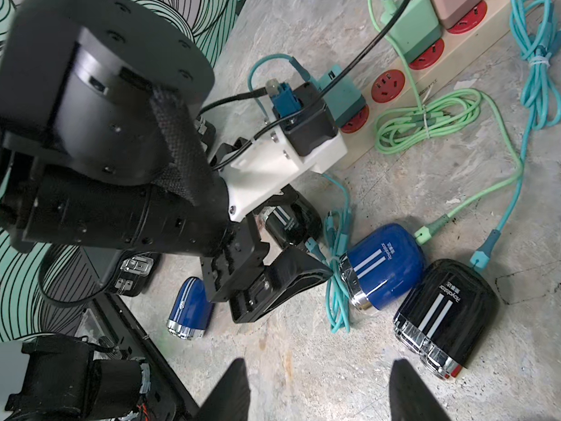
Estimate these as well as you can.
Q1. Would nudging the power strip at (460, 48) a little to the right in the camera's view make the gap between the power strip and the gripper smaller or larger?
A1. larger

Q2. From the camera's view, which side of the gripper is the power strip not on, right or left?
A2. left

